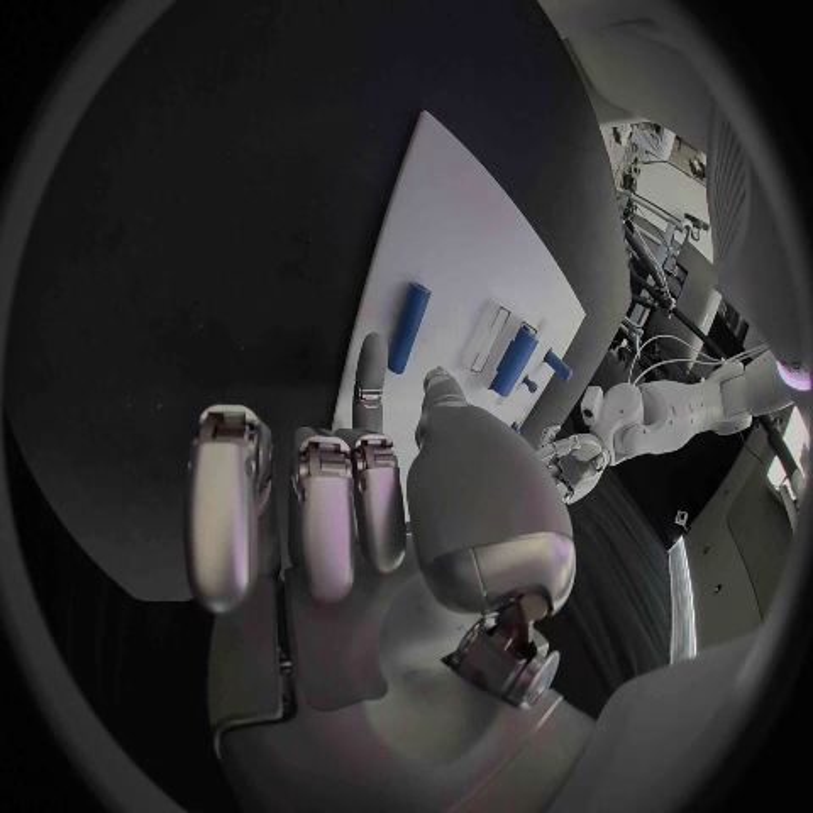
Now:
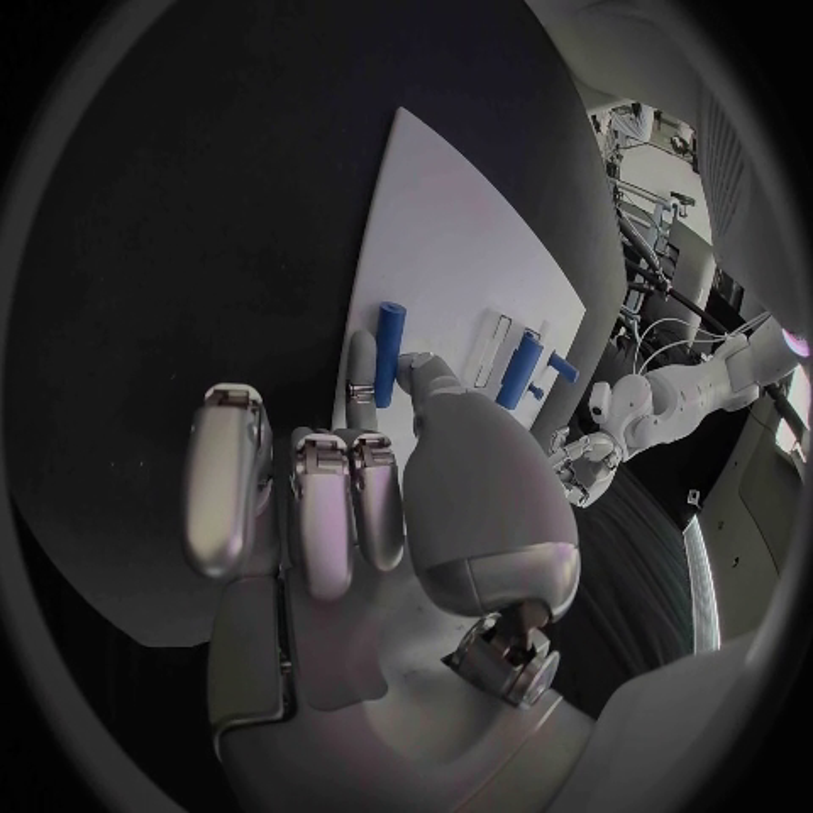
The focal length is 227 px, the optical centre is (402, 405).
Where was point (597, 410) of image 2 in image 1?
[588, 412]
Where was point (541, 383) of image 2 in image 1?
[535, 378]
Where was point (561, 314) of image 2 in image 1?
[560, 315]
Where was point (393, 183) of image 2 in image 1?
[412, 179]
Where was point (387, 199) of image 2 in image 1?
[405, 191]
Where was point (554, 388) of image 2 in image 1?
[549, 386]
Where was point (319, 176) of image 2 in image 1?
[348, 165]
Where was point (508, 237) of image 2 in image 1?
[513, 237]
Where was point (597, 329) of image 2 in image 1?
[596, 335]
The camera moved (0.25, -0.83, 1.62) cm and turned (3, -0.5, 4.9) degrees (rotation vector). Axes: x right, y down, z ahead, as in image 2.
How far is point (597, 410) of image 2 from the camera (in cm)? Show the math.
Match in image 1: (588, 412)
Lens distortion: too large to triangulate
Estimated depth ≈ 28.6 cm
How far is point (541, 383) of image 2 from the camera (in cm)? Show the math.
Match in image 1: (535, 378)
Lens distortion: too large to triangulate
Estimated depth ≈ 29.7 cm
